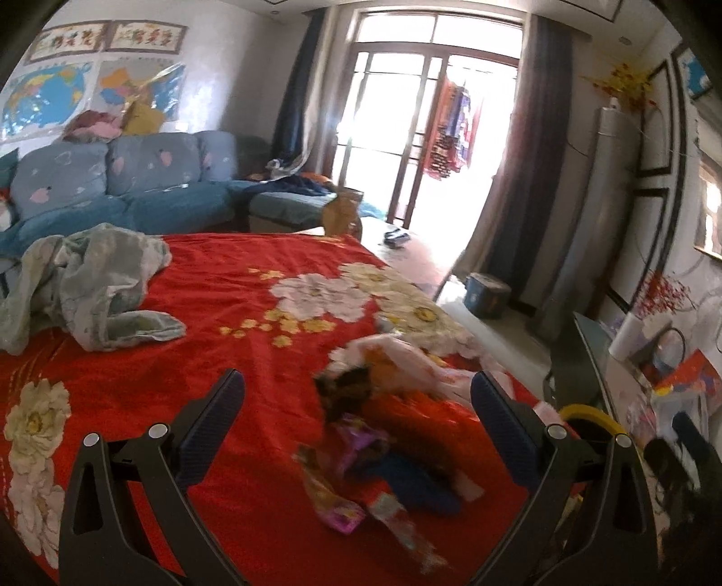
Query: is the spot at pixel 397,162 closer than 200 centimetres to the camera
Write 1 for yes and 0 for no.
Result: 0
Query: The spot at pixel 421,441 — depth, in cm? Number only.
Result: 18
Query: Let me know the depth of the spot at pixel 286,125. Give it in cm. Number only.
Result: 228
